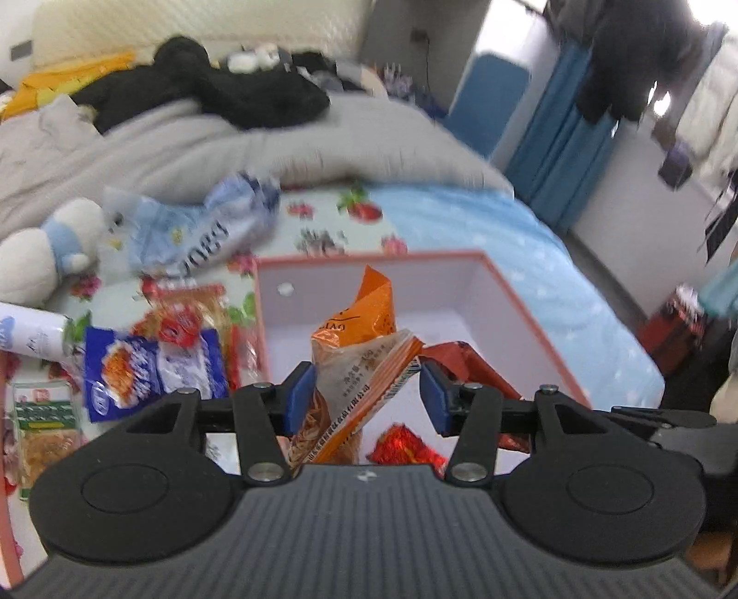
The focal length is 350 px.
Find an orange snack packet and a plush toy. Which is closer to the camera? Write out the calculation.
Orange snack packet: pixel (362, 358), depth ≈ 14.1 cm
Plush toy: pixel (78, 233), depth ≈ 34.2 cm
Compare the depths: 14.1 < 34.2
Answer: orange snack packet
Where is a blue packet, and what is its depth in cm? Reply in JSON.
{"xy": [129, 371], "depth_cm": 29.4}
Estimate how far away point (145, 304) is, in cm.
38.9
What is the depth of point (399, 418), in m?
0.38
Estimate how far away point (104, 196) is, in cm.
38.1
